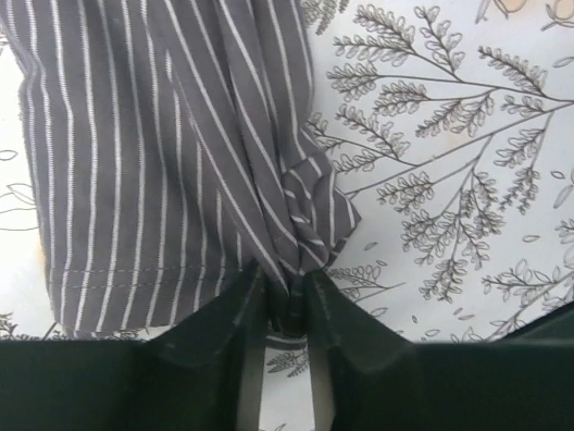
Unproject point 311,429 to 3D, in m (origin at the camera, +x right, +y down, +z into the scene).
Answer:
(0.010, 0.090, 0.178)

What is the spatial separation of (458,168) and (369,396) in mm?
116

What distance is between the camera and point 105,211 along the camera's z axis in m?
0.133

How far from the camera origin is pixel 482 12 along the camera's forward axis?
129 mm

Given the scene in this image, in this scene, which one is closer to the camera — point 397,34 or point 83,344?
point 83,344

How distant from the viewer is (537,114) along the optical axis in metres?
0.139

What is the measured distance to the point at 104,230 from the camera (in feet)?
0.441

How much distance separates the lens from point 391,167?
0.144 metres

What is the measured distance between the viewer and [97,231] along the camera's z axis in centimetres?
13.4

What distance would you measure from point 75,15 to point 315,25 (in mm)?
70

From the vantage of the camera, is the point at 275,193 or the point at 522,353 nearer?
the point at 522,353

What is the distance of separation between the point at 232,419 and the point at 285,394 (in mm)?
121

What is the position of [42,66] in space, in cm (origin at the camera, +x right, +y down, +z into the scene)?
(-7.2, -4.4, 12.5)

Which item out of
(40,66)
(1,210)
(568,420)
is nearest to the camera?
(568,420)

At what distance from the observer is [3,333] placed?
16.2cm

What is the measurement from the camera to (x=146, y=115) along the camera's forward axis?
0.431 feet

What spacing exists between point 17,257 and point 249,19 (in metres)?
0.115

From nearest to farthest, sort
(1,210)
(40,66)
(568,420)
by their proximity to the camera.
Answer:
(568,420)
(40,66)
(1,210)

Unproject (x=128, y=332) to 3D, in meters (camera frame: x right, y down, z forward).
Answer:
(-0.058, 0.043, 0.154)

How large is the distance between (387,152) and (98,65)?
94mm

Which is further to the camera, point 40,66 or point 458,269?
point 458,269

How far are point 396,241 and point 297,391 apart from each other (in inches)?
2.91

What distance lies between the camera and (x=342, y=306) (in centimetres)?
9.9
